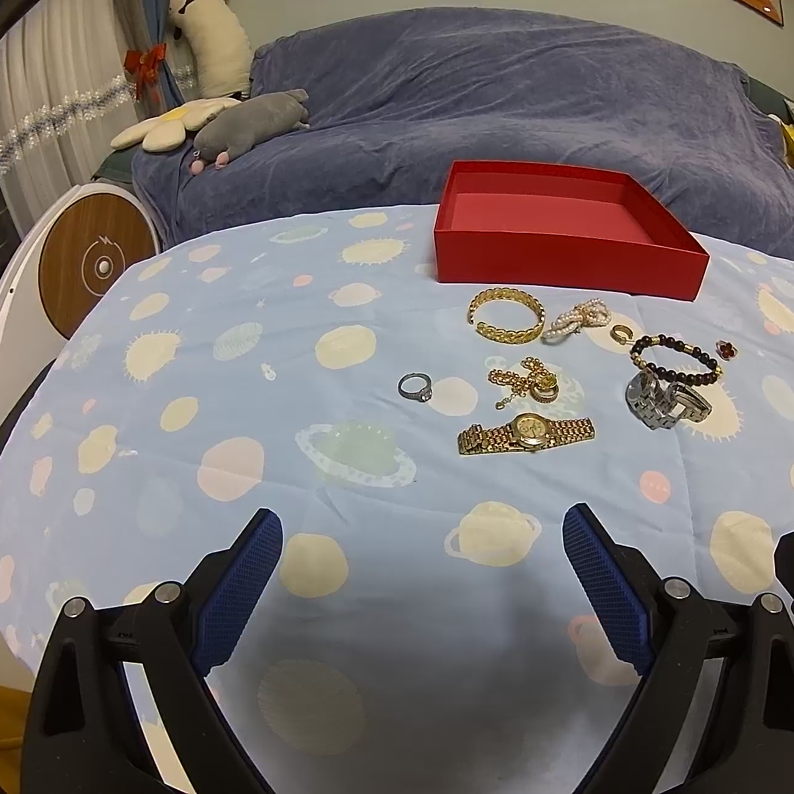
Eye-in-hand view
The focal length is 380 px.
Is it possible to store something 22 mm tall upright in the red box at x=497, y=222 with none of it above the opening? yes
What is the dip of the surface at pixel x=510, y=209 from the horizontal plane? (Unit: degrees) 1°
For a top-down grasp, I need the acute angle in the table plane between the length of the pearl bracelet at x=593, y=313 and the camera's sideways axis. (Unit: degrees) 27°
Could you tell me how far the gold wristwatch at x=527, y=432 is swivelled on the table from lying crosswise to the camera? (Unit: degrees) 3°
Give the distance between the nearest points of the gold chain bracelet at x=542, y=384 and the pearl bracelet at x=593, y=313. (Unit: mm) 16 mm
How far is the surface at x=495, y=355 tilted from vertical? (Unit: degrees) 90°
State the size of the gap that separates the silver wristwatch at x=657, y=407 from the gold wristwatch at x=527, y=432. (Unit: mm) 33 mm
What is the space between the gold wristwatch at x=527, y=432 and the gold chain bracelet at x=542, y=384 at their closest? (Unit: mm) 15 mm
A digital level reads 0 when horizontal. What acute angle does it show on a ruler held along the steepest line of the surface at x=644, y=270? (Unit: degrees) 89°
